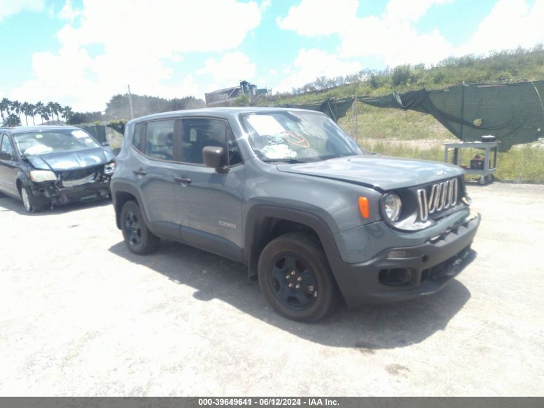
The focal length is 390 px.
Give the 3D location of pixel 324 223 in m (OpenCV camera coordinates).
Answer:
(0.39, 0.14, 2.91)

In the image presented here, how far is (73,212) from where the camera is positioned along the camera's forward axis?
826 centimetres

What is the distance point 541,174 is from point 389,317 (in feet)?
24.4

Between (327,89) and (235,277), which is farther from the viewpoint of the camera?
(327,89)

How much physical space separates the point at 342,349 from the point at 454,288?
1.53m

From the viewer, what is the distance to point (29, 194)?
26.6 feet

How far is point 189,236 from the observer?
4.25 meters

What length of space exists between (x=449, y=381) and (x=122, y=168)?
173 inches

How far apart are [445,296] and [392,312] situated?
61cm

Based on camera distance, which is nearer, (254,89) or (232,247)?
(232,247)

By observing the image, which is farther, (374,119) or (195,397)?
(374,119)

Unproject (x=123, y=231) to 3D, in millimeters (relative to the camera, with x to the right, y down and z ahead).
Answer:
(-2045, 381, 5428)

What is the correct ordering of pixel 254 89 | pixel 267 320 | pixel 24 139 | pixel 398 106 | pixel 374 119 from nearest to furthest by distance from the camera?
1. pixel 267 320
2. pixel 24 139
3. pixel 398 106
4. pixel 374 119
5. pixel 254 89

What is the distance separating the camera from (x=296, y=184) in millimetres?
3156

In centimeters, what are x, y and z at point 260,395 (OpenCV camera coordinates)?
(-7, 120, 248)

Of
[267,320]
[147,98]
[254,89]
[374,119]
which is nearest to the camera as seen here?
[267,320]

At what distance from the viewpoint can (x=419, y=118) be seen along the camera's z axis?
18662mm

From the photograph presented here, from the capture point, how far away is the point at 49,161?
27.1ft

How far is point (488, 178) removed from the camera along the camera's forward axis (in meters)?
9.09

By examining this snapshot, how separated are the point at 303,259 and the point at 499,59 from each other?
1621 inches

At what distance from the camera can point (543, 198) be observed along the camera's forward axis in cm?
718

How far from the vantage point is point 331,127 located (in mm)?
4590

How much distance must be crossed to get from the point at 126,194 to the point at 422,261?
156 inches
